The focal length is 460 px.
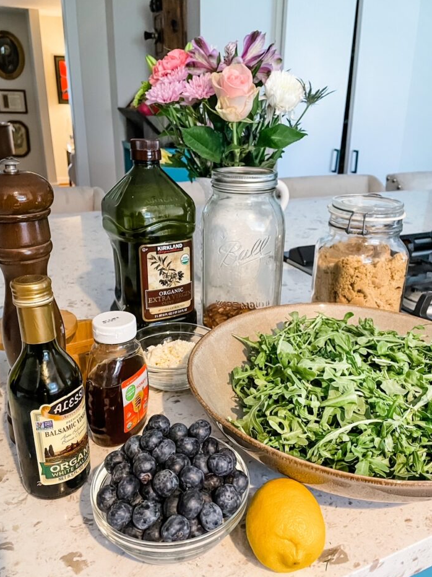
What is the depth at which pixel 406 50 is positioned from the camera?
328 cm

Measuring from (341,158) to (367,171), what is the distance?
0.23 meters

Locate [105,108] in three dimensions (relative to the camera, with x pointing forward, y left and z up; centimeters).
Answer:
(380, 90, 146)

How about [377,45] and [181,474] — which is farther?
[377,45]

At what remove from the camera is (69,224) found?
155cm

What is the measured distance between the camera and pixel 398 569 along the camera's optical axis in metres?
0.46

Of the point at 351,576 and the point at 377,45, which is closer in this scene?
the point at 351,576

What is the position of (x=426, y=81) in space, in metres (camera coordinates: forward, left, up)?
(3.44, -1.56, 1.53)

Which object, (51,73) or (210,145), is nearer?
(210,145)

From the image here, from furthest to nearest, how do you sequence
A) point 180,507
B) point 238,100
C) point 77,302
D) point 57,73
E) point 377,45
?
point 57,73 → point 377,45 → point 77,302 → point 238,100 → point 180,507

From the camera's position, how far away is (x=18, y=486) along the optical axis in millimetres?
518

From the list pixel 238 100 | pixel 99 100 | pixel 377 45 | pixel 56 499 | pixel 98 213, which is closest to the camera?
pixel 56 499

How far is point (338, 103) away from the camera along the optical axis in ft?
10.6

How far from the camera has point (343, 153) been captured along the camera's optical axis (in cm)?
341

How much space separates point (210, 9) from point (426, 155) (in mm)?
2025

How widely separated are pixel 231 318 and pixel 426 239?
0.84 m

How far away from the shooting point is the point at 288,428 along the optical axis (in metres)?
0.49

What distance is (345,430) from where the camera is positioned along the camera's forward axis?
464mm

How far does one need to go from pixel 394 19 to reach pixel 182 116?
3068 mm

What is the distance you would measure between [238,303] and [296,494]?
412 mm

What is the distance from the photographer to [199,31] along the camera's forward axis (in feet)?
8.98

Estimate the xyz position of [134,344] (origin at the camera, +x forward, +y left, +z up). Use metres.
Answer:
(0.56, 0.10, -0.07)

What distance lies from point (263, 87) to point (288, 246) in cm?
57
